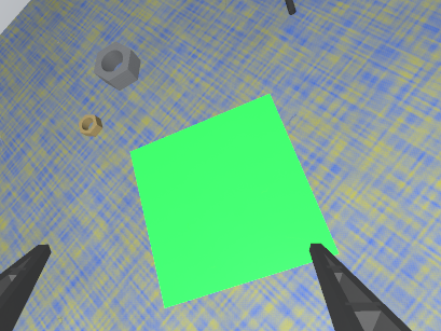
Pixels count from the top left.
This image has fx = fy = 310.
As for the nut at 87,123 and the tile at 226,203, the farther away is the nut.
The picture puts point 416,86 at a depth of 15.9 centimeters.
Point 433,274 appears at a camera distance of 13.8 centimeters.
The distance between the lens and point 276,84 is 17.9 centimeters.
